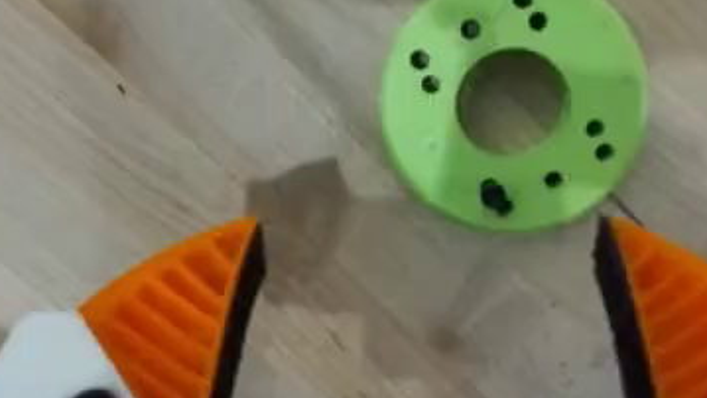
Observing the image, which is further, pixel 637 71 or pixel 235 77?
pixel 235 77

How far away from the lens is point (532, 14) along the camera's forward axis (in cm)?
23.8

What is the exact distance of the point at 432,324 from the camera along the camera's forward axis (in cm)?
28.2

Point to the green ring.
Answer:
(513, 91)

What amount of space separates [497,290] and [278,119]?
0.347ft

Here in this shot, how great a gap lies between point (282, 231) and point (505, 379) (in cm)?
10.6

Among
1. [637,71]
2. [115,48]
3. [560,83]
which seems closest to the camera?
[637,71]

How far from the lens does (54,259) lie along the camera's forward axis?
29.7cm

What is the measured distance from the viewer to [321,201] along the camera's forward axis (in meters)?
0.28

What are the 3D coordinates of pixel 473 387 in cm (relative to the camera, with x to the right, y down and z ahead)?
(4.8, 7.6, 28.4)

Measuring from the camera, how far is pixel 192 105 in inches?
10.91

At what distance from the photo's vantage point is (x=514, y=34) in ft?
0.78

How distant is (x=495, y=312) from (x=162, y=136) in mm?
144

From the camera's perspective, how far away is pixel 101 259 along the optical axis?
294 mm

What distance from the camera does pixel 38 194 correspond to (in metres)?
0.29

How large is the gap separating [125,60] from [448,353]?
0.17 meters

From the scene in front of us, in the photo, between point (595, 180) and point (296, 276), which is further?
point (296, 276)

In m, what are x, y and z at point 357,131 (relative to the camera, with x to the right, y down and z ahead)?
(0.002, -0.025, 0.271)
